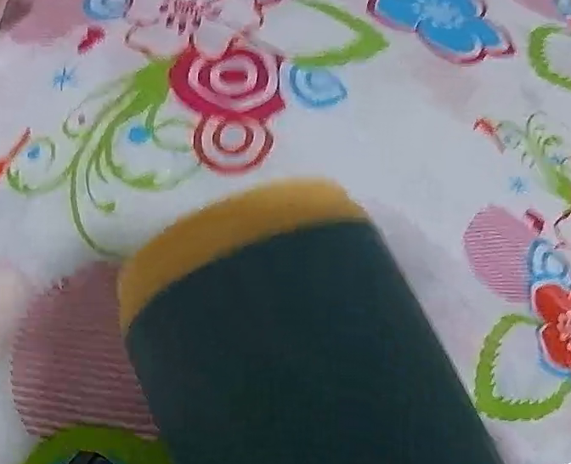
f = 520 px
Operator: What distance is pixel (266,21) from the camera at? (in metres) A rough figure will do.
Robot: 0.24 meters.
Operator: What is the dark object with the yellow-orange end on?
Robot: On a floral patterned cloth
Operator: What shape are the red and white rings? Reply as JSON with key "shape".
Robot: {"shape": "circular"}
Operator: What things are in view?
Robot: A dark object with a yellow-orange end, and a patterned cloth
